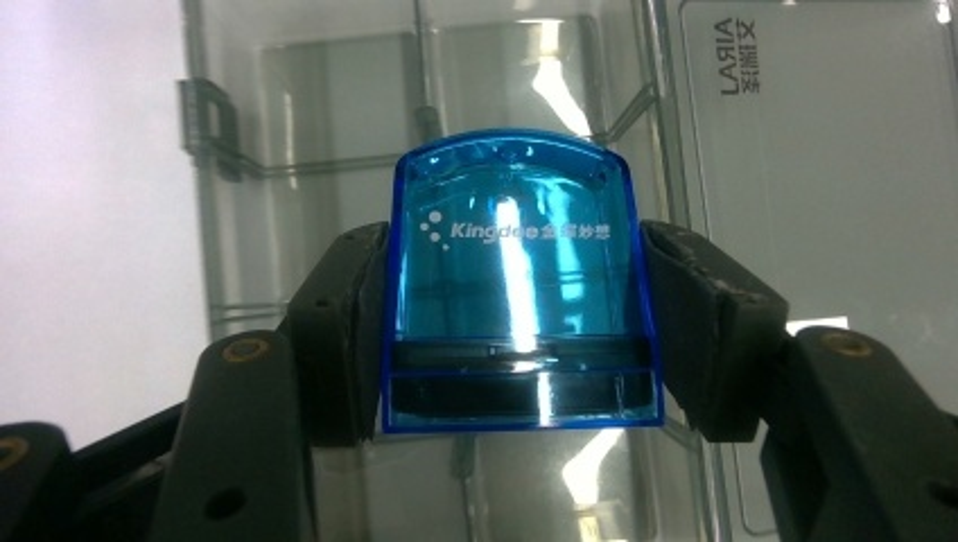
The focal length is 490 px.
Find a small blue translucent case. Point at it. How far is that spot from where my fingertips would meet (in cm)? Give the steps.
Where the fingertips would meet: pixel (516, 308), depth ≈ 11.2 cm
Small blue translucent case: pixel (520, 342), depth ≈ 8.4 cm
Forward = object depth - fingertip depth = 8.4 - 11.2 = -2.8 cm
Right of the fingertips ≈ -0.2 cm
Down from the fingertips ≈ 0.4 cm
Total distance = √(forward² + right² + down²) = √((-2.8)² + (-0.2)² + 0.4²) = 2.8 cm
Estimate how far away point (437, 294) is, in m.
0.087
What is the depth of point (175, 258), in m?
0.174
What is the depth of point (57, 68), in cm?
17.7
